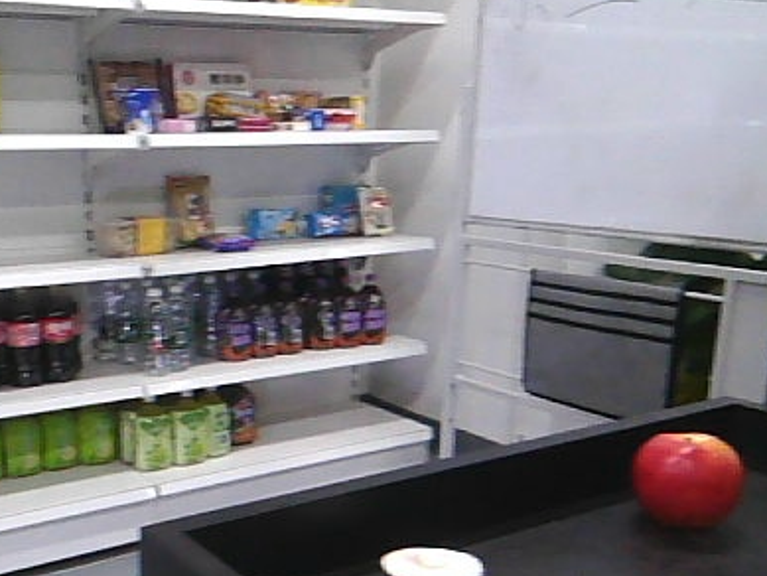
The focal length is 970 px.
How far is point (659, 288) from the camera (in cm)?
203.7
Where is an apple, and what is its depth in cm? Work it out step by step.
Position in the image: (689, 478)
Endpoints: (688, 432), (688, 527)
Apparent size = 527 − 432 = 95 px
Actual size ≈ 8.7 cm
Distance = focal length × actual size ÷ apparent size = 970 × 8.7 ÷ 95 = 88.8 cm
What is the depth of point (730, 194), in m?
1.913
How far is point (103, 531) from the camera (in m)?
2.505
